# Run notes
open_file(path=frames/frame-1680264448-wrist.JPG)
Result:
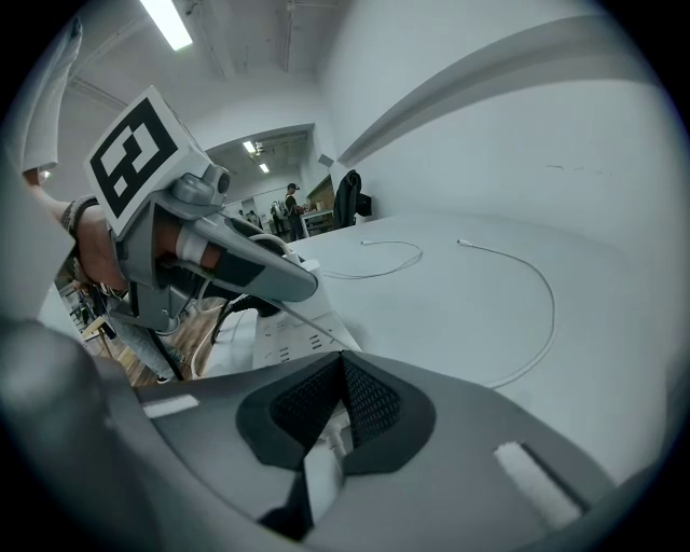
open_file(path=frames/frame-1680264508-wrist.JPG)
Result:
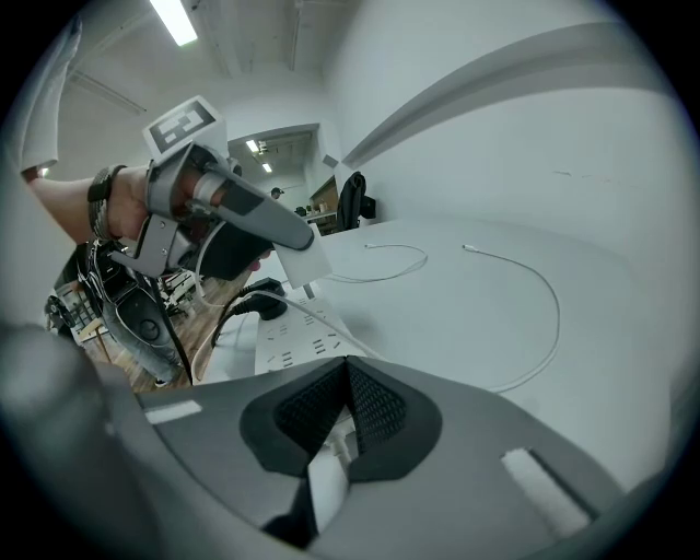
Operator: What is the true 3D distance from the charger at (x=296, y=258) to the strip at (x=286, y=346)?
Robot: 8.4 cm.
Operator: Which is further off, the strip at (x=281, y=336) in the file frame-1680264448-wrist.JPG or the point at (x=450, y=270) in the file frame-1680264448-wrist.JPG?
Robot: The point at (x=450, y=270) in the file frame-1680264448-wrist.JPG.
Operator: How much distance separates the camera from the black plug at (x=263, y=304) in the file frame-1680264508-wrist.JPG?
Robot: 17.8 cm.
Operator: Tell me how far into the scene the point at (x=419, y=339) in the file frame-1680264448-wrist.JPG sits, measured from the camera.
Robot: 14.7 cm.
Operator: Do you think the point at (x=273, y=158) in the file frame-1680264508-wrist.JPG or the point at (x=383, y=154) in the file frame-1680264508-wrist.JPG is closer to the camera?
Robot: The point at (x=383, y=154) in the file frame-1680264508-wrist.JPG.
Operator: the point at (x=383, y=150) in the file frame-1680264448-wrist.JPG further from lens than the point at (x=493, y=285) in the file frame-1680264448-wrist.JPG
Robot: Yes.
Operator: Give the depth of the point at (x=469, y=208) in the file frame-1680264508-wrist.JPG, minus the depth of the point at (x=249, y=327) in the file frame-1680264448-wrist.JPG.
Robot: 58.1 cm.
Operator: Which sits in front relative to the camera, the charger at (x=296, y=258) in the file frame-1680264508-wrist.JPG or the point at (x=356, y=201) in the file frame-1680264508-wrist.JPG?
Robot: The charger at (x=296, y=258) in the file frame-1680264508-wrist.JPG.
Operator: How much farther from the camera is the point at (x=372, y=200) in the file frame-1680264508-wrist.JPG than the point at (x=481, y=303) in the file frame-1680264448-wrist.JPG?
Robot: 157.2 cm.
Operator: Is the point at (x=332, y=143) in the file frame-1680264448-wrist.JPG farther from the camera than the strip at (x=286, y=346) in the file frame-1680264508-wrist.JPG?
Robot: Yes.
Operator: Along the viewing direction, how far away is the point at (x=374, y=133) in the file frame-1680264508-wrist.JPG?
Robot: 123.7 cm.
